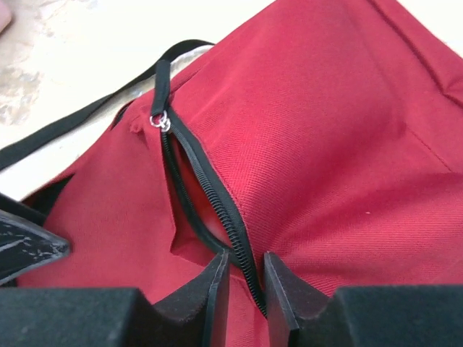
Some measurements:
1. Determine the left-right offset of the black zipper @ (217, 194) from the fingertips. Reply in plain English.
Something like 14 millimeters to the left.
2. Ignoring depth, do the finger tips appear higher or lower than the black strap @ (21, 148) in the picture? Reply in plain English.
In the picture, the finger tips appear lower than the black strap @ (21, 148).
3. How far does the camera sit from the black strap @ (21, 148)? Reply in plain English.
Somewhere near 391 millimeters.
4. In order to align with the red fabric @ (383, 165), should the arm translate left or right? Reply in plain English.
I'd say right.
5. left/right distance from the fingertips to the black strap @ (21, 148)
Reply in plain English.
285 millimeters to the left, approximately.
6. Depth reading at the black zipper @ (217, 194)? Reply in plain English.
148 millimeters from the camera.
